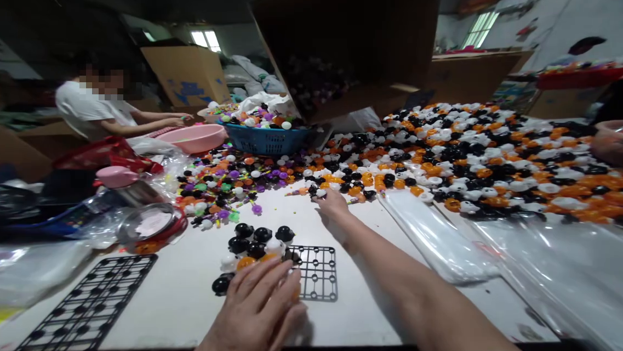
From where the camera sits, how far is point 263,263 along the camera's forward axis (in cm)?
24.2

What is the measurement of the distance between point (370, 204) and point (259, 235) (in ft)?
1.207

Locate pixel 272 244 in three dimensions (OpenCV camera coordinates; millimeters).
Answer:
(-74, 172, 327)

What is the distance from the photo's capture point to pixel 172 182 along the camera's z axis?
66.0 centimetres

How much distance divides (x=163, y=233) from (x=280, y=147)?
0.498 metres

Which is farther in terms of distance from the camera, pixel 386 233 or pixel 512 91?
pixel 512 91

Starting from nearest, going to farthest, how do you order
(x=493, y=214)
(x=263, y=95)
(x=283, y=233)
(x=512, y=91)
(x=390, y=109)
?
(x=283, y=233) → (x=493, y=214) → (x=390, y=109) → (x=263, y=95) → (x=512, y=91)

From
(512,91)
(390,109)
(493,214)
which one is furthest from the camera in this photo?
(512,91)

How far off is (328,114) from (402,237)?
70.2 centimetres

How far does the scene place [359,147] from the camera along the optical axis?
0.760 metres

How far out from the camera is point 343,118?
0.843m

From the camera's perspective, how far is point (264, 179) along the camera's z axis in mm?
637

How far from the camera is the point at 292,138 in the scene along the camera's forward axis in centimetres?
64.1

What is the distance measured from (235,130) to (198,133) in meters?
0.423

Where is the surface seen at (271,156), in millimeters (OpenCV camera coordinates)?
(-159, -103, 696)

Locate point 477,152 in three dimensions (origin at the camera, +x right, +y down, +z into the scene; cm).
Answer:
(62.5, -11.8, 67.3)

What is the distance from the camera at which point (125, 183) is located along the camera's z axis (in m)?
0.455

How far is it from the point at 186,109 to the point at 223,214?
1937 millimetres

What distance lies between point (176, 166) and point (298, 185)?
53.7 cm

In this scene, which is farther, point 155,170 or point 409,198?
point 155,170

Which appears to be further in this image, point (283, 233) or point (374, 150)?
point (374, 150)

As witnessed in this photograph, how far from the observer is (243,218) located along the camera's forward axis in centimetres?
53.8

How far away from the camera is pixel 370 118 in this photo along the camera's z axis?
87.6 cm
